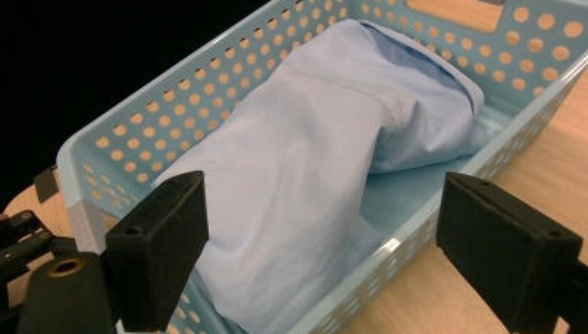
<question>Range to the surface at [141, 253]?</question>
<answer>63 mm</answer>
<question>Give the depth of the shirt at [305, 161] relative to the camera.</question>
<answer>186 mm</answer>
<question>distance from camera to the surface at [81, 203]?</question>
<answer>187 mm</answer>
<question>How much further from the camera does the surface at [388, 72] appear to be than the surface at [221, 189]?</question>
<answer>58 mm</answer>
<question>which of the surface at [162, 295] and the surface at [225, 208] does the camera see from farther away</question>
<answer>the surface at [225, 208]</answer>
